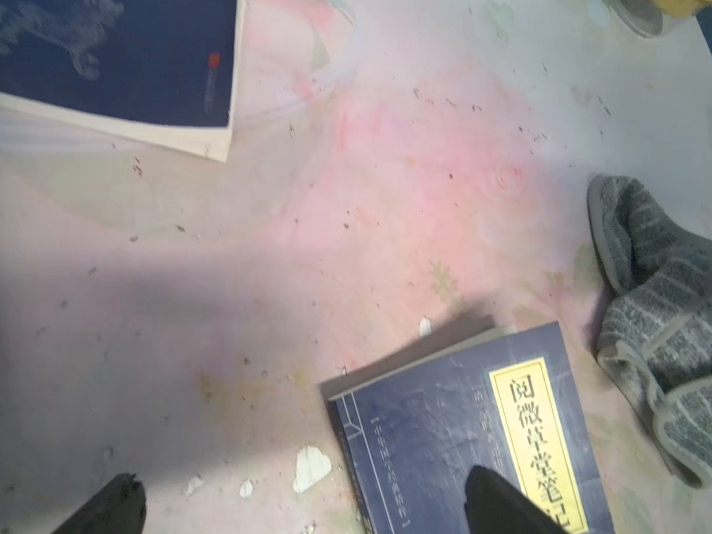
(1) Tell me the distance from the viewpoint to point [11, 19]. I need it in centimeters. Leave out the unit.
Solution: 13.8
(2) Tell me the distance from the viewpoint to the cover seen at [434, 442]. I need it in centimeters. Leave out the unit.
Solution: 17.8
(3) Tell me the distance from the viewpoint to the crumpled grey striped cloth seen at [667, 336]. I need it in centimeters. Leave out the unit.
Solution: 25.9
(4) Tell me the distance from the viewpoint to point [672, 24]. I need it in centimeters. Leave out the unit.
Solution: 43.6
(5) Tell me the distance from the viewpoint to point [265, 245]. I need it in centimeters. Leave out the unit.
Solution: 17.6
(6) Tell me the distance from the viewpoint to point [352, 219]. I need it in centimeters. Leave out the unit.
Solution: 20.5
